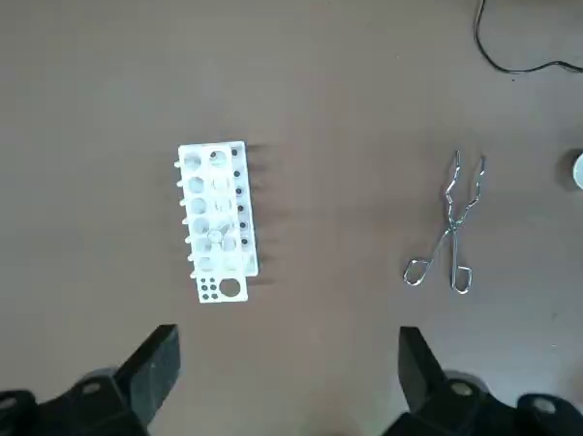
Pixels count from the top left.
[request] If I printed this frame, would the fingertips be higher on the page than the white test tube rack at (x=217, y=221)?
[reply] no
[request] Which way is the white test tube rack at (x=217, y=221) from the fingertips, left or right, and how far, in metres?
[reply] left 0.126
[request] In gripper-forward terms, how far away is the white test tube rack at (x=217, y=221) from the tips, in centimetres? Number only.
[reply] 35.6
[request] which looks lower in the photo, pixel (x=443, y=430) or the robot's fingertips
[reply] pixel (x=443, y=430)
